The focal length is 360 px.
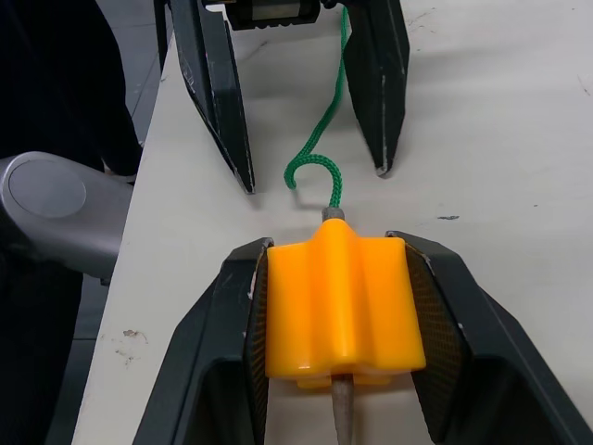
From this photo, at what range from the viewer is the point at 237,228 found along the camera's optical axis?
0.367 feet

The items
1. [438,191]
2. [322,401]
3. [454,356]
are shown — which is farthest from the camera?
[438,191]

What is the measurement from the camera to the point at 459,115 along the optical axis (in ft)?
0.427

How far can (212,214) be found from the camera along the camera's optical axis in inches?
4.55

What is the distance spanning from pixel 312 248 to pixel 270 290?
0.044 ft

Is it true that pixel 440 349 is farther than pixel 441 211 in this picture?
No

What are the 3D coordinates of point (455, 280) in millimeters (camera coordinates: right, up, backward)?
(31, -12, -70)

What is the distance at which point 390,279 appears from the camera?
8.1 centimetres

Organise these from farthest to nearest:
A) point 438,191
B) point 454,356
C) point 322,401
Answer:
point 438,191 → point 322,401 → point 454,356

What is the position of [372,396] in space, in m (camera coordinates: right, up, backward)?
(0.018, -0.043, -0.088)

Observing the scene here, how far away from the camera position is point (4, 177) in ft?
0.859

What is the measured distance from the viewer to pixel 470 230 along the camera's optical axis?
105mm

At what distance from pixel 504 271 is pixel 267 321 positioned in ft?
0.217

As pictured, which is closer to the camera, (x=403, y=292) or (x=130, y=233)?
(x=403, y=292)

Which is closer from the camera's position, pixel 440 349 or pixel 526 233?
pixel 440 349

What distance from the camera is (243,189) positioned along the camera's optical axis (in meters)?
0.114

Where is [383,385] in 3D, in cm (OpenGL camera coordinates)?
(2.1, -4.1, -9.0)

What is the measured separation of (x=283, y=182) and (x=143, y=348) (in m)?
0.064

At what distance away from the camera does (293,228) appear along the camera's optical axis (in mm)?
111

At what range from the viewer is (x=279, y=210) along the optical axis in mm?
115

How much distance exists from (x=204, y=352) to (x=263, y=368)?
1.8cm

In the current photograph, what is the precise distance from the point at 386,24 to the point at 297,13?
0.036 meters
